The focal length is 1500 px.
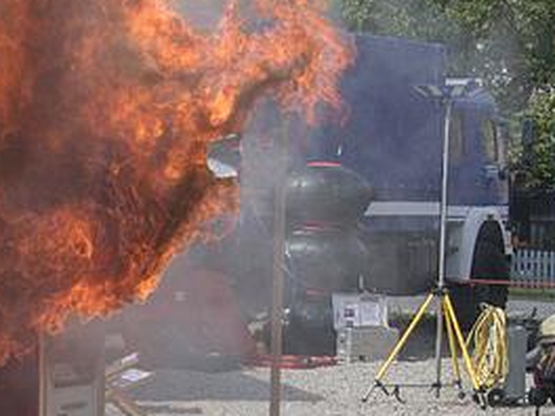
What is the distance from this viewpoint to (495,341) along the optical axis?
43.6ft

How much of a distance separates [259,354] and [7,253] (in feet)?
33.3

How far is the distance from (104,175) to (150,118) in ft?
1.15

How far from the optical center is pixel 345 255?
16.6m

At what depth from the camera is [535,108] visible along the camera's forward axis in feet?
95.3

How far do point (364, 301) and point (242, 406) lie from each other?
3.25 m

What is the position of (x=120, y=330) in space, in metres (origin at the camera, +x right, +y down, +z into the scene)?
(-1.11, 0.87, 10.63)

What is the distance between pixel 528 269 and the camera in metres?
32.4

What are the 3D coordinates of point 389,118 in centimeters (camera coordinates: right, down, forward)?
(133, -107, 1825)

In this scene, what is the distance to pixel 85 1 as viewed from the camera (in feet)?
18.0

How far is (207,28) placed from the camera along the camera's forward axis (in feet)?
22.7

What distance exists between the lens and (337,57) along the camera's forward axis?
34.0 feet

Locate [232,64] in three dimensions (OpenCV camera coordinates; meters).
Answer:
(-0.20, -0.63, 6.54)

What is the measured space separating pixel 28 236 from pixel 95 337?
254cm

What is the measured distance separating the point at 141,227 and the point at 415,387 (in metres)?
8.20

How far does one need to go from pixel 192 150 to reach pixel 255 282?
382 inches

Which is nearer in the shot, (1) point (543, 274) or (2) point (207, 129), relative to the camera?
(2) point (207, 129)

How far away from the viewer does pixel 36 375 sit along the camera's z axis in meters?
5.96

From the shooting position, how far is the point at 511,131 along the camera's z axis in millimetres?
20707
